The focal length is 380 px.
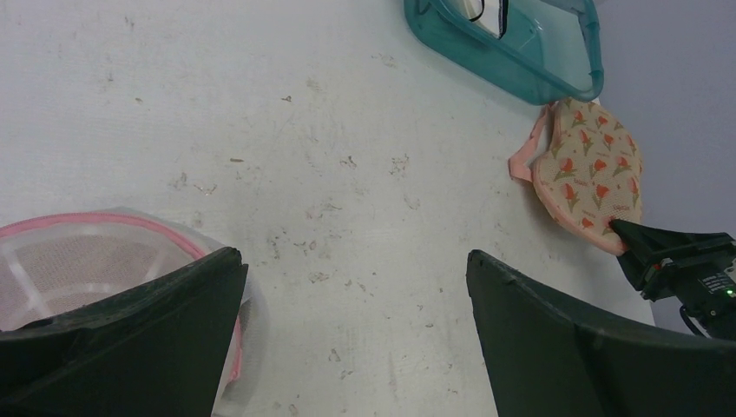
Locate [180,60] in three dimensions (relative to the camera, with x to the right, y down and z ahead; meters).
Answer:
(-0.178, -0.147, 0.358)

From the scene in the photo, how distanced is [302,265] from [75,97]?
24.1 cm

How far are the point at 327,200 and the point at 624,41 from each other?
0.74 metres

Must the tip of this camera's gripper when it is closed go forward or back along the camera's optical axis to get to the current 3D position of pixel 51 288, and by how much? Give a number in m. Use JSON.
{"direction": "forward", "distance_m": 0.037}

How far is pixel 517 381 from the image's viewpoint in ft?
0.32

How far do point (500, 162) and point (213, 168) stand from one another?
39.8 centimetres

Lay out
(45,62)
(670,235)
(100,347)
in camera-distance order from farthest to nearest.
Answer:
(670,235), (45,62), (100,347)

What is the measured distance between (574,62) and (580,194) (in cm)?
25.0

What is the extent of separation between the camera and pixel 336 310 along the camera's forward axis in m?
0.38

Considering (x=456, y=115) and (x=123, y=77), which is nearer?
(x=123, y=77)

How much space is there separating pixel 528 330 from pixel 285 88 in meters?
0.38

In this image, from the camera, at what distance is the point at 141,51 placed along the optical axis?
342 millimetres

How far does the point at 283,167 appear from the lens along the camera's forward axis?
1.268 feet

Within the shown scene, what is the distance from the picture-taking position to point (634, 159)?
0.61 m

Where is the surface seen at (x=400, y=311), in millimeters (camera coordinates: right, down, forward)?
(38, 109, 417)

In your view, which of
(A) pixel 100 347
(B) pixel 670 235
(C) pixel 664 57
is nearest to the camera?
(A) pixel 100 347

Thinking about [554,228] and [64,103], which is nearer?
[64,103]

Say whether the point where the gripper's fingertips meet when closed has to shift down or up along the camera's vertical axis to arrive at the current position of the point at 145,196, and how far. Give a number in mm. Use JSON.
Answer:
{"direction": "up", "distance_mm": 31}

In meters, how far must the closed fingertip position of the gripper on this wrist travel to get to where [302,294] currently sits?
0.23

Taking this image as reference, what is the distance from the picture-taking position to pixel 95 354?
0.226ft

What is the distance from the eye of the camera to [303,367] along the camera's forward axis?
353 mm

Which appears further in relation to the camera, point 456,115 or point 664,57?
point 664,57

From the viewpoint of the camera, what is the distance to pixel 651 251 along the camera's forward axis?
46.3cm

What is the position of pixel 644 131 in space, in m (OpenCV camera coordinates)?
(0.538, -0.158, 0.717)

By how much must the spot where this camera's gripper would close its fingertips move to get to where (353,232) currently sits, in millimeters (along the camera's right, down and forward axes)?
(-8, 4, 260)

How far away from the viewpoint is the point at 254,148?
14.78 inches

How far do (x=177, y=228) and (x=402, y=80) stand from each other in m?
0.33
